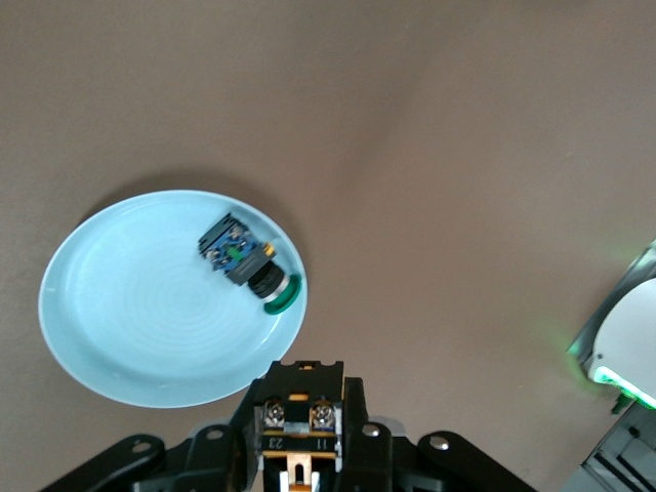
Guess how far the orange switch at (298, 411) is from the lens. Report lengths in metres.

0.123 m

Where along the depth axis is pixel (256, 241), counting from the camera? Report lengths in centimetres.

28.8 cm

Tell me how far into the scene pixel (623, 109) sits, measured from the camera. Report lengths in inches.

15.1 in

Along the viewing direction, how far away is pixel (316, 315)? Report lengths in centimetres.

35.8 cm

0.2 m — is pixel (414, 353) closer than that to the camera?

no

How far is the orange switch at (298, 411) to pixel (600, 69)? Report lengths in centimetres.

40.6 cm

